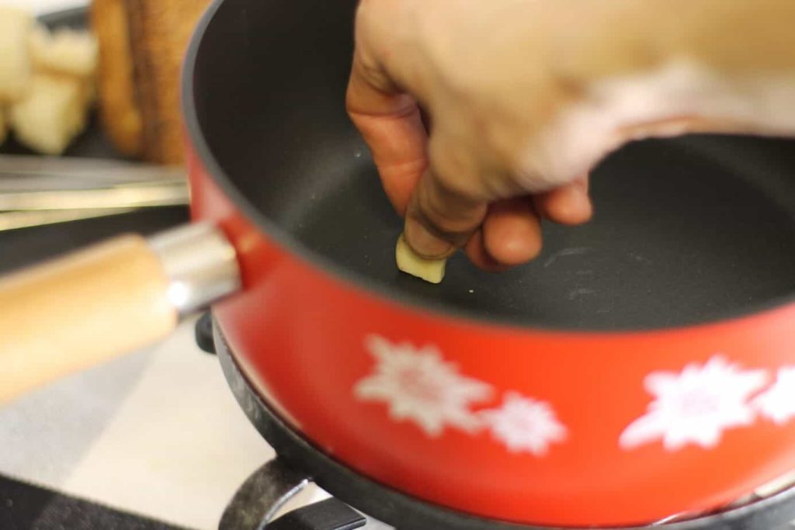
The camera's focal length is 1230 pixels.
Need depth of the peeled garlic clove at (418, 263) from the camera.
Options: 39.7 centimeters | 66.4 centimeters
39.7 centimeters

